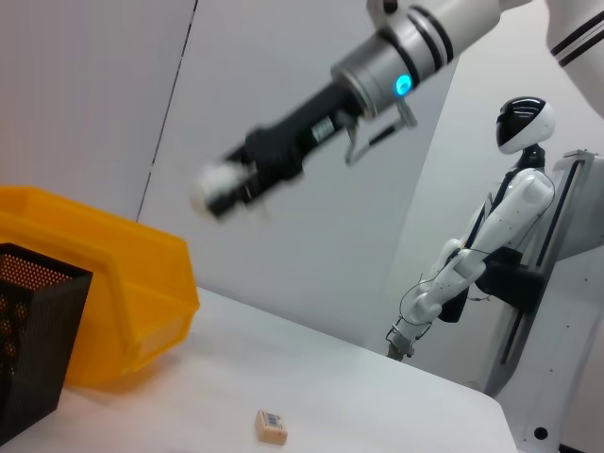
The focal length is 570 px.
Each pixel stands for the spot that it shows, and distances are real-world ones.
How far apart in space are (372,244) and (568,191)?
1493mm

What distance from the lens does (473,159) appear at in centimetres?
255.0

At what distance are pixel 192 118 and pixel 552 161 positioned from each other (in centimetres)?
203.7

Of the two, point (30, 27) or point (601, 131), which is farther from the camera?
point (601, 131)

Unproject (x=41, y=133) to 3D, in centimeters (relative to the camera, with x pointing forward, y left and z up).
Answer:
(65.9, 28.8, 10.9)

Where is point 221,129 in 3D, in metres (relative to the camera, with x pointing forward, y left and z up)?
(0.907, 0.117, 0.157)

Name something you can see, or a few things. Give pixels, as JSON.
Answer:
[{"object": "white paper ball", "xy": [215, 189]}]

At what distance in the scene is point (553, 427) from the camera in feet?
7.022

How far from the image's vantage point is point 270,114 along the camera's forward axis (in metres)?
0.889

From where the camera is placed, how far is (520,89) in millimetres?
2493

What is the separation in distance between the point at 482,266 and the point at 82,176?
1.563 meters

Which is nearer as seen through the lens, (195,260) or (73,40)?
(73,40)

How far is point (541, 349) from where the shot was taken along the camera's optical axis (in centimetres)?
212.5

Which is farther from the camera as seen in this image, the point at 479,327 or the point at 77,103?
the point at 479,327

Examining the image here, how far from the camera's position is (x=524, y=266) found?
2126 millimetres

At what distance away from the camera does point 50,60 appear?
2.079 feet

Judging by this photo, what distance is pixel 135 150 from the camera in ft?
2.866

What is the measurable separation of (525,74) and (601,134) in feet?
1.341
